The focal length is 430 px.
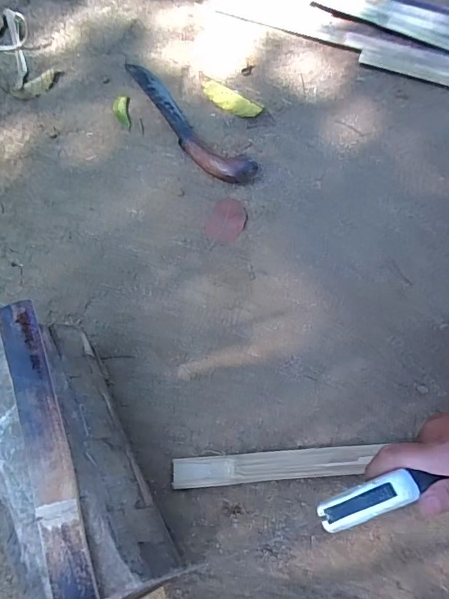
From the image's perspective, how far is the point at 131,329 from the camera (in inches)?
23.71

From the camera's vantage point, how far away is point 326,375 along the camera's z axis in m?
0.568

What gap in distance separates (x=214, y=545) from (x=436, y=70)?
916 mm

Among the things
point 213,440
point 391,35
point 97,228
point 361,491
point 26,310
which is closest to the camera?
point 361,491

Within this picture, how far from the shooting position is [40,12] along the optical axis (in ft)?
3.483

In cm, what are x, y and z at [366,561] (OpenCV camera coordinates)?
(15.3, 28.2, 45.5)

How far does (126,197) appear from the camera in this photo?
0.715m

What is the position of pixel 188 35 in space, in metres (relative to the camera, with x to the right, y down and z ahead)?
(-0.079, -0.567, 0.974)

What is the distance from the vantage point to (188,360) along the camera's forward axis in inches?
22.89

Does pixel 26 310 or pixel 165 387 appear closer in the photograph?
pixel 26 310

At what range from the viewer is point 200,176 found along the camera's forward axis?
2.431 feet

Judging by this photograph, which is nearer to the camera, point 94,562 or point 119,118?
point 94,562

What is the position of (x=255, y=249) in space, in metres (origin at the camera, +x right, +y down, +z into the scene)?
(0.047, -0.075, 0.676)

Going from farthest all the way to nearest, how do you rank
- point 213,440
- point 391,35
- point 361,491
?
1. point 391,35
2. point 213,440
3. point 361,491

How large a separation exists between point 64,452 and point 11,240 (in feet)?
1.393

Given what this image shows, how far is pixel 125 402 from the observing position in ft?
1.772

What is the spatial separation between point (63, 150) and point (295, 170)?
0.413 m

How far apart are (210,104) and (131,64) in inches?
8.69

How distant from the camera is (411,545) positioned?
46.3 centimetres

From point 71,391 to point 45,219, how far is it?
0.375m

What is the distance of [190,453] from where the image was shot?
0.517 metres

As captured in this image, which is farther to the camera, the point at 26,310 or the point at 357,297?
the point at 357,297

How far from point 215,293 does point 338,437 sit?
0.846 feet
